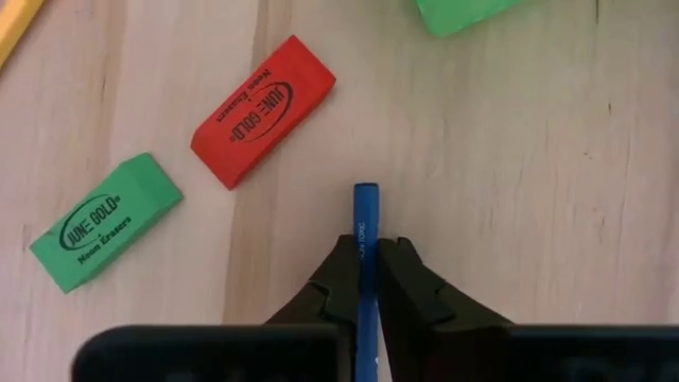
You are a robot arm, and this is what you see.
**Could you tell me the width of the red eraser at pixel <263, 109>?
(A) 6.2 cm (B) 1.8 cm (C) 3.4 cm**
(B)

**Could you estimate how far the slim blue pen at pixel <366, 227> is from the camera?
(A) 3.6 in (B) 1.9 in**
(A)

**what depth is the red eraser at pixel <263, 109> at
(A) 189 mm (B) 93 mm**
(B)

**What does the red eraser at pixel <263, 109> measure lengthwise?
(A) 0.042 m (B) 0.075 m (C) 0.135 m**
(A)

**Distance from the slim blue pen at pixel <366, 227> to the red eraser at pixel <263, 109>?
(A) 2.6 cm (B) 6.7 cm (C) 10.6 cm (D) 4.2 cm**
(D)

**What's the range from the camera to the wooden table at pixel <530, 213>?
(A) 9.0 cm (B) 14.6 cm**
(A)

